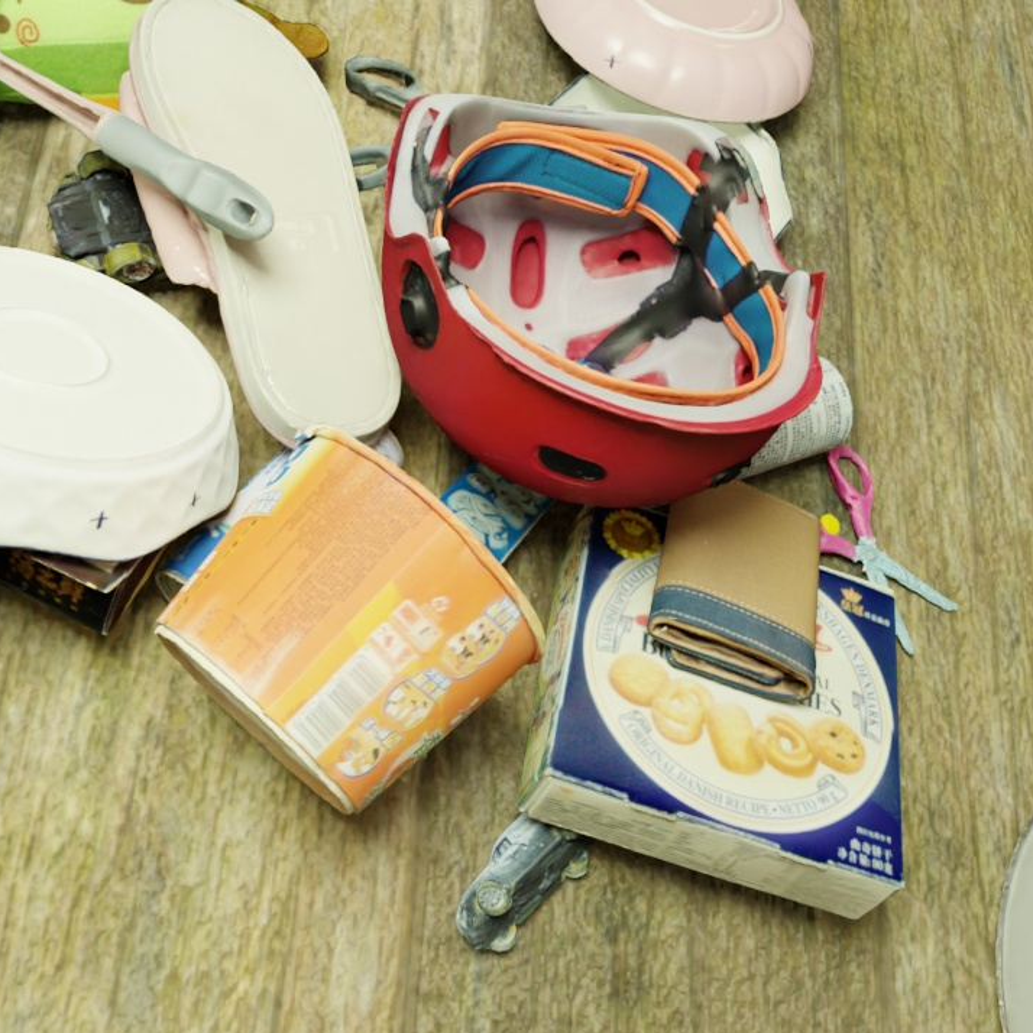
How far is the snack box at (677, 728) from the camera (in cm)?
67.6
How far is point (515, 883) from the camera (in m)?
0.627
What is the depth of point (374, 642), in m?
0.530
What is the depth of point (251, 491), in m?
0.647
